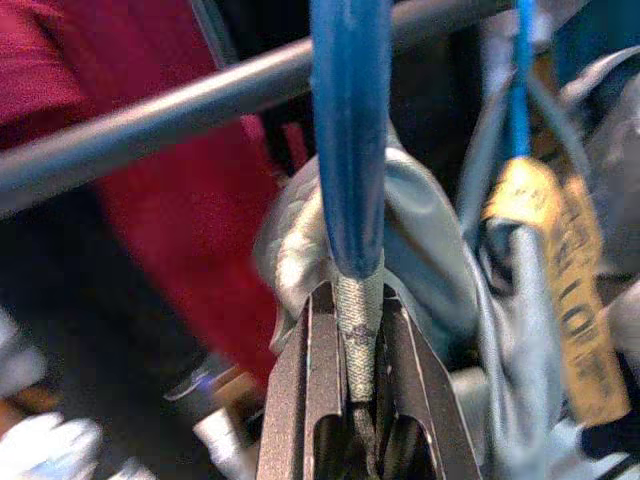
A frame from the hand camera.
Please give distance of the spot at pixel <346, 387> from the spot at pixel <354, 238>. Measure in m. Round it. -> 0.03
Please give distance of the spot at pixel <444, 315> from the spot at pixel <316, 411>. Measure in m. Round it. -> 0.07
Please give distance of the spot at pixel <323, 186> from the spot at pixel <437, 383>. Measure in m. Round it. -> 0.04
Please identify which of the spot at pixel <444, 315> and the spot at pixel <359, 422> is nearest the camera. -> spot at pixel <359, 422>
